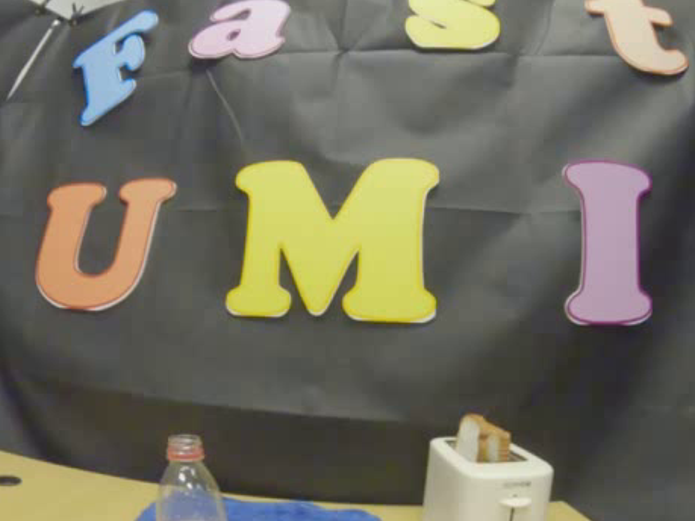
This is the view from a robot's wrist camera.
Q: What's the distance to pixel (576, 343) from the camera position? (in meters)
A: 0.690
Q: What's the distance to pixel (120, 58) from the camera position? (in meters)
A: 1.129
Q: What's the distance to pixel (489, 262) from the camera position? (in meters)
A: 0.755
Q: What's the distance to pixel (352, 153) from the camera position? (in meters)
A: 0.872
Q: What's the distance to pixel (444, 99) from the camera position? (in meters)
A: 0.864
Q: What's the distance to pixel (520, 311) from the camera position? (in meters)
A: 0.721
